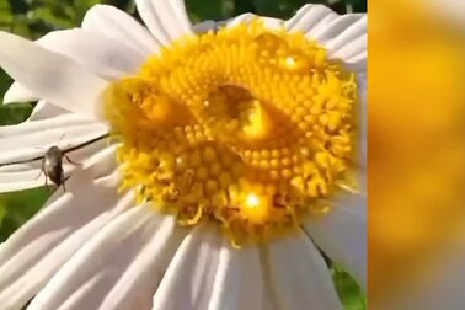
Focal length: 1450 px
Edge to edge, the yellow disc floret near <235, 128> spans 22 millimetres.
The photo places the yellow disc floret near <235, 128> at a depth of 134 millimetres.
